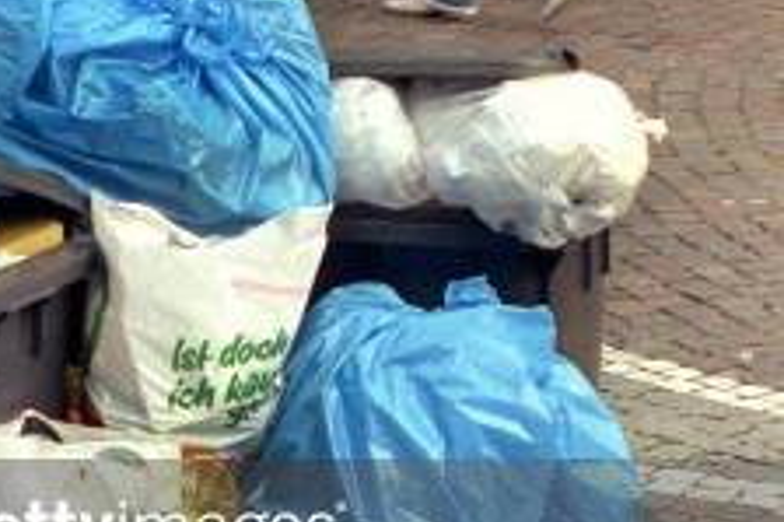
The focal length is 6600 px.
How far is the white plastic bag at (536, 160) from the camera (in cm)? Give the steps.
Endpoints: (414, 129), (666, 129)
Actual span ~ 39.3 cm
Span in pixels = 666 - 414 = 252 px
Distance from the camera = focal length * actual span / span in pixels = 6600 * 39.3 / 252 = 1029.3 cm
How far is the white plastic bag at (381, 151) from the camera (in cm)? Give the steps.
Endpoints: (381, 81), (381, 208)
Actual span ~ 20.0 cm
Span in pixels = 208 - 81 = 127 px
Distance from the camera = focal length * actual span / span in pixels = 6600 * 20.0 / 127 = 1039.4 cm
